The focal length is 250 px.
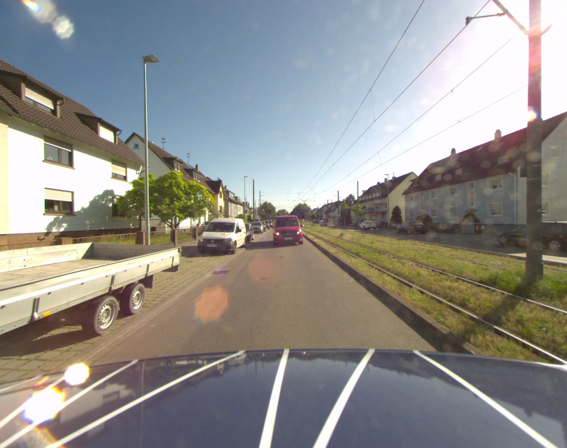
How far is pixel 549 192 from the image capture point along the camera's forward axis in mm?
23990

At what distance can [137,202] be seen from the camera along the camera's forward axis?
55.5 feet

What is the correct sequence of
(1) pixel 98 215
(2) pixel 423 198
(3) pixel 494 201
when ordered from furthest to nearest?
(2) pixel 423 198 > (3) pixel 494 201 > (1) pixel 98 215

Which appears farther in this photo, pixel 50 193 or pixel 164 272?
pixel 50 193

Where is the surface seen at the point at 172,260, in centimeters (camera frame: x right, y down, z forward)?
(-250, 82, 570)

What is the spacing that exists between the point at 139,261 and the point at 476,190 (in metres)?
35.2

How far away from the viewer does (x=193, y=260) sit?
1110 centimetres

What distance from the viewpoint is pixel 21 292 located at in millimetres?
3722

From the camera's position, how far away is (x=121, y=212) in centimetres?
1714

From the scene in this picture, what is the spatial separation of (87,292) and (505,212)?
33571 mm

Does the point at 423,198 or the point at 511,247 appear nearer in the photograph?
the point at 511,247

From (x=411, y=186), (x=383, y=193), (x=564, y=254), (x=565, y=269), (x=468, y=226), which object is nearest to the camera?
(x=565, y=269)

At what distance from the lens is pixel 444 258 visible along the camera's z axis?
1015 centimetres

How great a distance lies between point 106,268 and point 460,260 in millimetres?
11218

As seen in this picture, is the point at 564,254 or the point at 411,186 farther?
the point at 411,186

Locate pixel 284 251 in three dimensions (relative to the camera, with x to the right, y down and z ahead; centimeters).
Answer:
(6, 151, 1363)

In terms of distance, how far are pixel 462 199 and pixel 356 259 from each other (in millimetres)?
29239

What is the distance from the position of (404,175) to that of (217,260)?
57.0 meters

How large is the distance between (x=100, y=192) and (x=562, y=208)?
39.9 meters

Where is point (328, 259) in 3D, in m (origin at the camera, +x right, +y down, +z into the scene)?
(1.88, 1.48, 10.46)

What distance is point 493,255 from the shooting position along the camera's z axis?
37.8 feet

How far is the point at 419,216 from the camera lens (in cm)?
3514

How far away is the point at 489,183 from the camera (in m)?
27.4
